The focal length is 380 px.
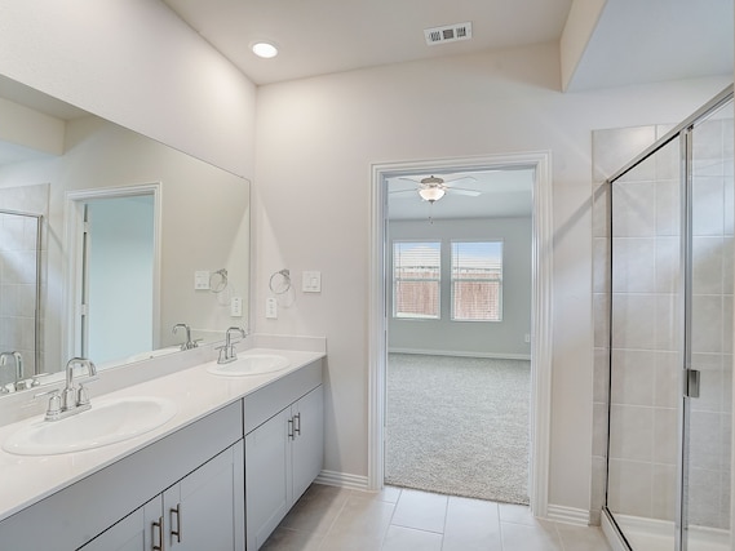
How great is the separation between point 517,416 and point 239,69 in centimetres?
376

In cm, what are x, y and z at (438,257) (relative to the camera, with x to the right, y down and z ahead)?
(120, -30, 649)

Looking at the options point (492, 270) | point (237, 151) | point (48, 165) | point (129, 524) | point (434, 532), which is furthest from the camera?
point (492, 270)

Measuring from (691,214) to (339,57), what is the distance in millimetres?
1942

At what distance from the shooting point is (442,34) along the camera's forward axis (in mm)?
2042

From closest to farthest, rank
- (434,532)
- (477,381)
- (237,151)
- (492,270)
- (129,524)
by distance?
(129,524), (434,532), (237,151), (477,381), (492,270)

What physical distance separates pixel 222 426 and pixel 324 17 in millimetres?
1982

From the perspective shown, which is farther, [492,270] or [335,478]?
[492,270]

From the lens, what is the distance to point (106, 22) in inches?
62.0

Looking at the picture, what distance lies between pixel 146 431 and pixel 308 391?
3.62ft

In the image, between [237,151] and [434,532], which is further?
[237,151]

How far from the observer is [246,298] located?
247 cm

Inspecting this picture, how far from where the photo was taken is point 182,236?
6.71 feet

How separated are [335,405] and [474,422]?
1737 millimetres

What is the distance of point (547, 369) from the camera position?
2.08m

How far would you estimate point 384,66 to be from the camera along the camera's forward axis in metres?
2.33

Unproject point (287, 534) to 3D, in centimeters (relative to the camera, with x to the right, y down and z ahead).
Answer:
(-41, 132, 193)

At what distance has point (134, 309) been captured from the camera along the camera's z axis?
69.6 inches

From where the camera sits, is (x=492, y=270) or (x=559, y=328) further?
(x=492, y=270)

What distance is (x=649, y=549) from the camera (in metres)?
1.72

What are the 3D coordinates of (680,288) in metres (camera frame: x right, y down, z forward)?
(1.28, 0.05, 1.58)

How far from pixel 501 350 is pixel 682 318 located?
4.87 metres

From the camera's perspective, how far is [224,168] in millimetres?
2299
